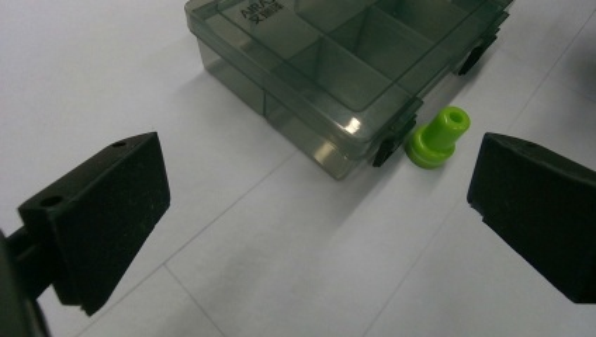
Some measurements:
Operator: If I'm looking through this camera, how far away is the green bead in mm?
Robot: 181 millimeters.
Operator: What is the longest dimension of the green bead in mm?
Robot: 40 millimeters.
